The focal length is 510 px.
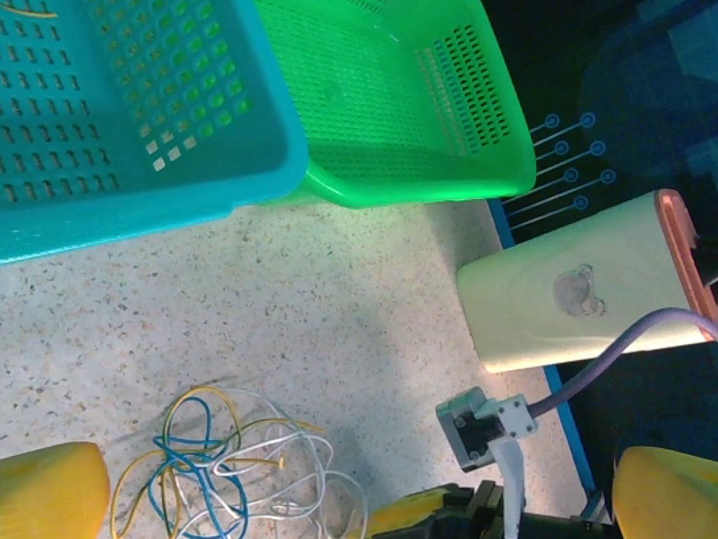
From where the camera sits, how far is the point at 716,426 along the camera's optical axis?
0.574 metres

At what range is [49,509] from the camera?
7.7 centimetres

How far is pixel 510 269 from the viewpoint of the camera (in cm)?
49.9

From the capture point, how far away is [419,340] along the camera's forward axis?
0.464 metres

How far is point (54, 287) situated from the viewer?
254 mm

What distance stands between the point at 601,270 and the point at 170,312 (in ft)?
1.142

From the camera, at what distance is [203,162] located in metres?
0.277

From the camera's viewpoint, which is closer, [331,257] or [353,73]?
[331,257]

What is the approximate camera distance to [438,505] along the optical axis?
12.31 inches

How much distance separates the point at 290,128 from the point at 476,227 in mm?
396

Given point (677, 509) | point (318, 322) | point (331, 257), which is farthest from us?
point (331, 257)

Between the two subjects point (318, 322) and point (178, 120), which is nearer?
point (178, 120)

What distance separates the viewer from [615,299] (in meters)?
0.434

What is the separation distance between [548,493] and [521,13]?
58.5 cm

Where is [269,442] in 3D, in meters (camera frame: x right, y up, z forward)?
(-0.056, -0.108, 0.316)

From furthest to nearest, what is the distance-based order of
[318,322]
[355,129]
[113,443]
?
1. [355,129]
2. [318,322]
3. [113,443]

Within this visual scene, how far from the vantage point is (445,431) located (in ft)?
0.932

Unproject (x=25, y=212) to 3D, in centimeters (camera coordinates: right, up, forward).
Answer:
(-10.2, 1.7, 15.5)

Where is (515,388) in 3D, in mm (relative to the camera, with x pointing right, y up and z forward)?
(175, -133, 571)

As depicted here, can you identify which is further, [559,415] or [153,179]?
[559,415]

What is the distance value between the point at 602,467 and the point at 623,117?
43.6 cm

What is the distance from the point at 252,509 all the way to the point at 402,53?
1.615ft

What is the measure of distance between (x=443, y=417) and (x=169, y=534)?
0.157 metres
